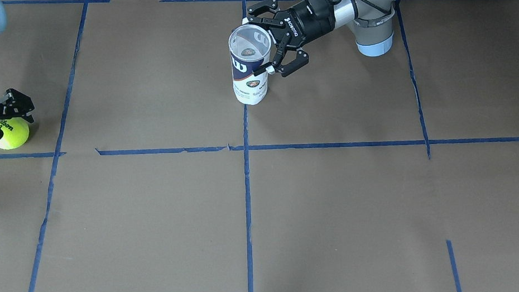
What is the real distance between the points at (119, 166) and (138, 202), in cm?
8.9
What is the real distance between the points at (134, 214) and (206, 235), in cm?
15.4
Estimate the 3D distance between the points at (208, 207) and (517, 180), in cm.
66.3
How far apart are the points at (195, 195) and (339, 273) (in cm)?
32.1
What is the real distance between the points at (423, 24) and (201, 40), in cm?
56.6
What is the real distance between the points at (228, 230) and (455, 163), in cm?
50.7
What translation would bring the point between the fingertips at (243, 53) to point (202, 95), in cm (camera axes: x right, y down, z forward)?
-10.7, 7.7, 16.1
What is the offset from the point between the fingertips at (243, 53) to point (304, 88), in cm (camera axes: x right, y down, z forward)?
12.8, 6.0, 17.5
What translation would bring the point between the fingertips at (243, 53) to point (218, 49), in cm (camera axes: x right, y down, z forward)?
-7.7, -3.6, 21.2
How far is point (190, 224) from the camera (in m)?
0.766
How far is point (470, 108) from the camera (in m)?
0.896
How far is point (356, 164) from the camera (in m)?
0.833
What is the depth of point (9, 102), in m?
0.715
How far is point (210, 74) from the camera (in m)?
0.904
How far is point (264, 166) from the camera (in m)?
0.817
